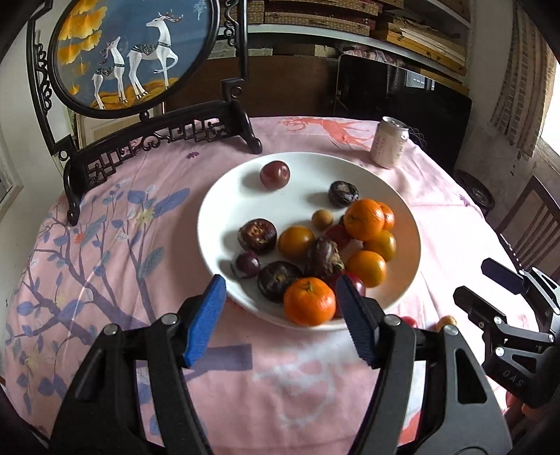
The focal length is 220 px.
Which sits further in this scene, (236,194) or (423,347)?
(236,194)

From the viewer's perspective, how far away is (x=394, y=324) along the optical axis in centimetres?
6.9

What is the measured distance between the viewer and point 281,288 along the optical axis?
174mm

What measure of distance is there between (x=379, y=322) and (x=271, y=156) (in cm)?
27.3

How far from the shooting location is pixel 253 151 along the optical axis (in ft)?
1.24

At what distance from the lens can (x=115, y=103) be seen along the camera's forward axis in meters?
0.24

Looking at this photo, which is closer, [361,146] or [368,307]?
[368,307]

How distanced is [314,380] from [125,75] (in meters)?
0.47

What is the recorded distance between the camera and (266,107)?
963mm

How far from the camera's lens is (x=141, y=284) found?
193 millimetres

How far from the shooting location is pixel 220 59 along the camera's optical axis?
78.5 centimetres

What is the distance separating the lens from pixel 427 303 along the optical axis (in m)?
0.19

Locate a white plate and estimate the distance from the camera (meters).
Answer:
[308, 179], 0.311 meters

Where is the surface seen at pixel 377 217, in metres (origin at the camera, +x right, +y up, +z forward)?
(0.092, 0.005, 0.189)

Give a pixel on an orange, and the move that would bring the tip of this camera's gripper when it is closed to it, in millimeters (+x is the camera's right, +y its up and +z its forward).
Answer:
(364, 219), offset (78, 37, 58)

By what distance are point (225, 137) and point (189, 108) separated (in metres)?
0.10

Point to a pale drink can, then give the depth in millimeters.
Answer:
[389, 146], 340 millimeters

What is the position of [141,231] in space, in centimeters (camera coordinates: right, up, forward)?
(-18.1, -1.2, 24.0)

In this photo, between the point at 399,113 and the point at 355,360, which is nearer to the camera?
the point at 355,360

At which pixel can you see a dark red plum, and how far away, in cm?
(275, 174), 27.8 cm

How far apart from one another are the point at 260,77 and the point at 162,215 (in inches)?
36.07
